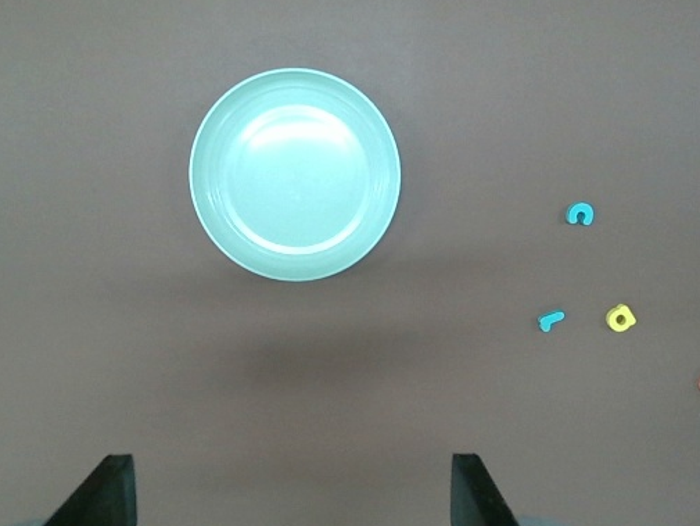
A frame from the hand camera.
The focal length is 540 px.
Query: The point at column 674, row 78 — depth?
Result: ~52.6 centimetres.
Query: Distance of the point at column 276, row 29 from the lens?
Result: ~50.0 centimetres.
Query: Please determine how far apart the point at column 674, row 78 and the point at column 563, row 473 are.
Result: ~42.4 centimetres.
Query: So is the point at column 563, row 473 further from the camera than 40 centimetres, would you say? Answer yes or no.
Result: Yes.
Query: Compute the depth of the point at column 677, row 74 in camera coordinates.
Result: ~52.6 centimetres.
Query: Would the point at column 682, row 396 be more than 100 centimetres from the camera in this shot? Answer yes or no.
Result: No.
Query: distance camera the point at column 445, row 494
Result: ~59.7 centimetres.
Query: What is the depth value of the point at column 169, row 436?
Result: ~56.9 centimetres.
